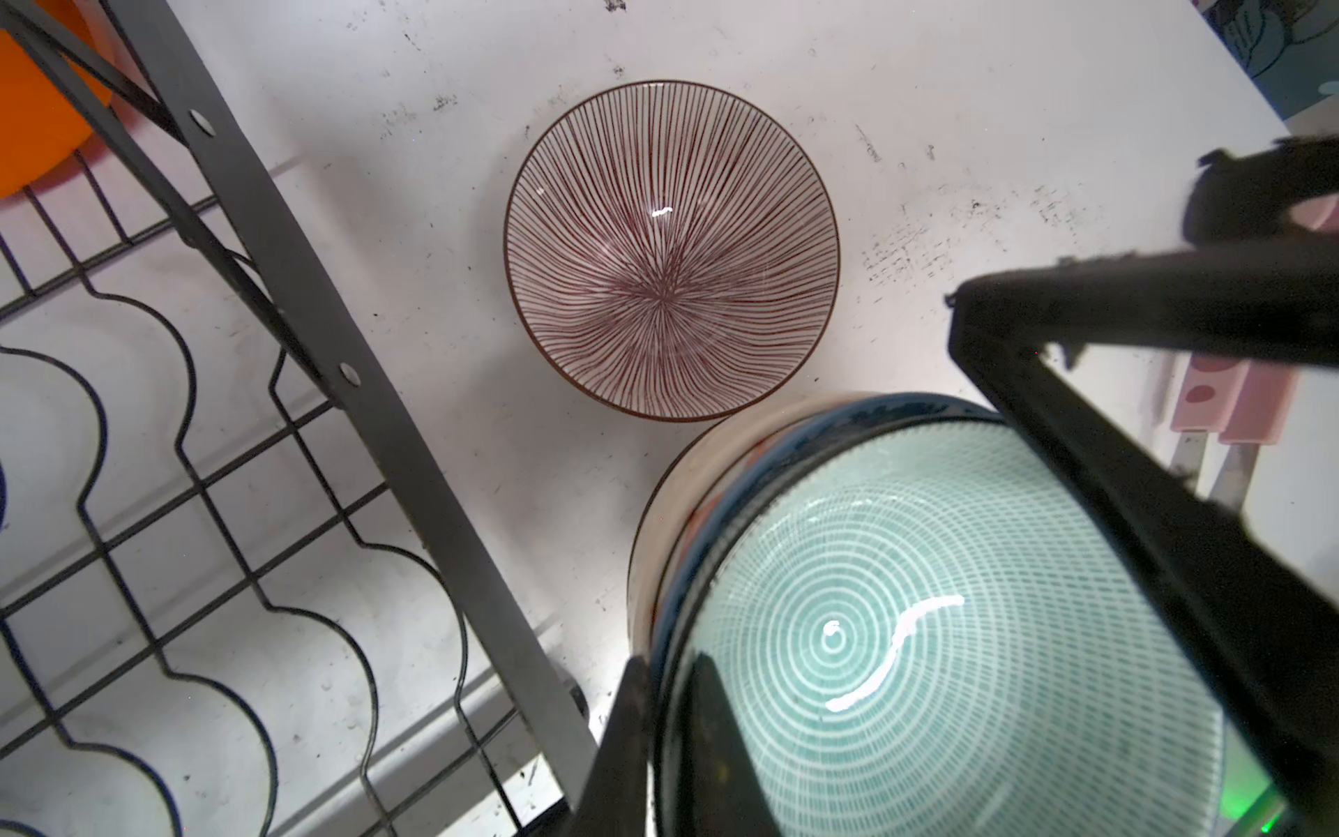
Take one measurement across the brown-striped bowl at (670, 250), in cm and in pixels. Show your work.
Real size ≈ 11.4 cm
Edges: (503, 251), (839, 251)
Apparent size = 839 - 503 = 336 px
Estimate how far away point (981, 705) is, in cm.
12.1
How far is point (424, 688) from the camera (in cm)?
18.3
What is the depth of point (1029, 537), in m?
0.11
